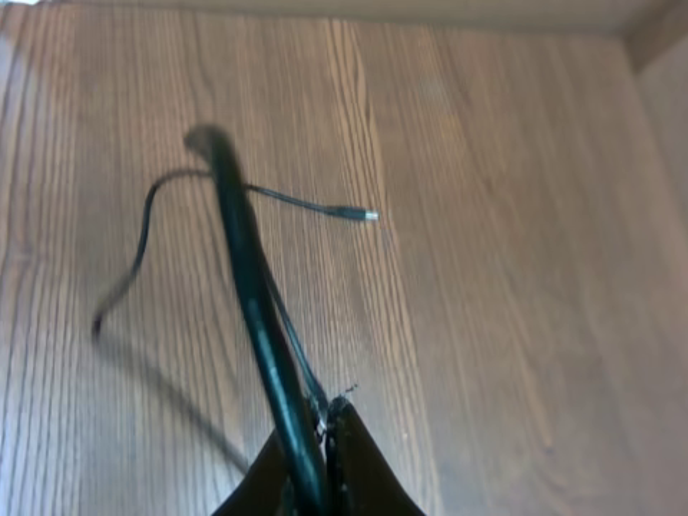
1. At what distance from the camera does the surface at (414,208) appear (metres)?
~0.472 metres
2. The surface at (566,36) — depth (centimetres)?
~60.3 centimetres
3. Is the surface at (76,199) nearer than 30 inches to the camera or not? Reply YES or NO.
YES
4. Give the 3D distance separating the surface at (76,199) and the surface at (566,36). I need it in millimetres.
~604 millimetres
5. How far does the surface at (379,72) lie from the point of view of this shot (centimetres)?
~50.8 centimetres
